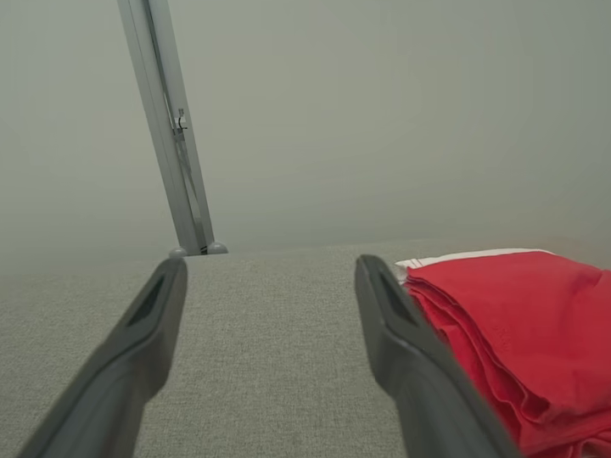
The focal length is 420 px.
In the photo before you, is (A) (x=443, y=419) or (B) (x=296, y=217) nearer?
(A) (x=443, y=419)

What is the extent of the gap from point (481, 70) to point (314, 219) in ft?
1.181

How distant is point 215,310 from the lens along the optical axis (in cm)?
38.7

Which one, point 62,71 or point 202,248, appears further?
point 202,248

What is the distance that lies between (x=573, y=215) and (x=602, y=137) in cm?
13.7

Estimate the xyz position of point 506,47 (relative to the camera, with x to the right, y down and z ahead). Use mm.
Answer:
(300, -275, 660)

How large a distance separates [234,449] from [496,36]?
0.668 metres

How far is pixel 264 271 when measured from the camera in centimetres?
45.4

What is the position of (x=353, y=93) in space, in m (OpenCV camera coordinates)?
(0.076, -0.220, 0.692)

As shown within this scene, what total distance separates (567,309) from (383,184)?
50.7 cm

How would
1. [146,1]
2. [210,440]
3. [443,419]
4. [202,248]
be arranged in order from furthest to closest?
[202,248] → [146,1] → [210,440] → [443,419]

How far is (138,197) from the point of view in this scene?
76.4cm

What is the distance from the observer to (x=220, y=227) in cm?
80.6

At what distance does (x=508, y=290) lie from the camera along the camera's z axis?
273mm

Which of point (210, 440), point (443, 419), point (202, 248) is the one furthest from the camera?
point (202, 248)

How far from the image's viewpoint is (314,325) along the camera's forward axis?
357 mm

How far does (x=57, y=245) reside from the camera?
806 millimetres

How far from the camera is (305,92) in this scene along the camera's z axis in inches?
27.30

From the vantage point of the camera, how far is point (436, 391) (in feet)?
0.234

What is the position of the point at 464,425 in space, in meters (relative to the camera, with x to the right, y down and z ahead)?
(0.024, 0.030, 0.065)

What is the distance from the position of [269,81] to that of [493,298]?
1.765 ft

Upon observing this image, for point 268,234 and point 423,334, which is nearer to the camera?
point 423,334

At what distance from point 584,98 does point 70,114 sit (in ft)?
2.762
